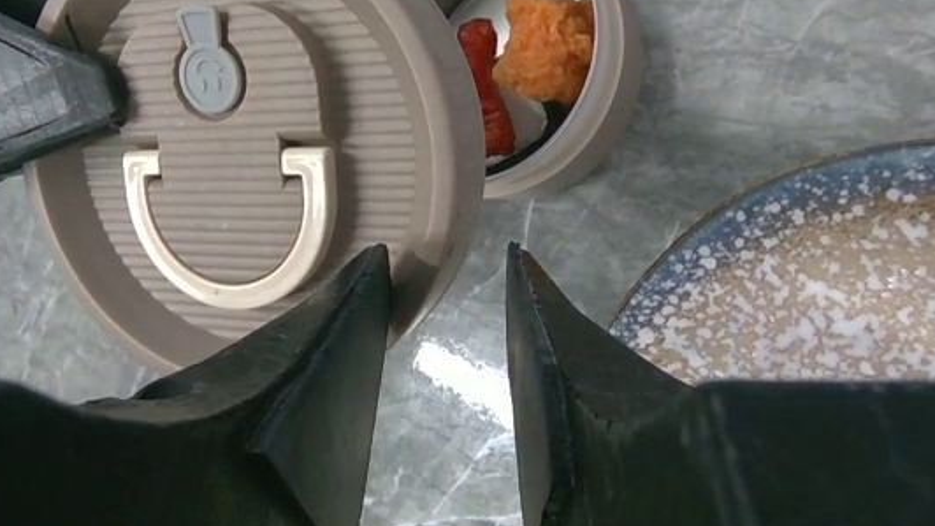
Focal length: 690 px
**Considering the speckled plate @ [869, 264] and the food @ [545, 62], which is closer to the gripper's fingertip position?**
the food

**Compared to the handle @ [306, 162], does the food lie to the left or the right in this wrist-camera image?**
right

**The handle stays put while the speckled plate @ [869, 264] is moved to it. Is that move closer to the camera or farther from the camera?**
closer

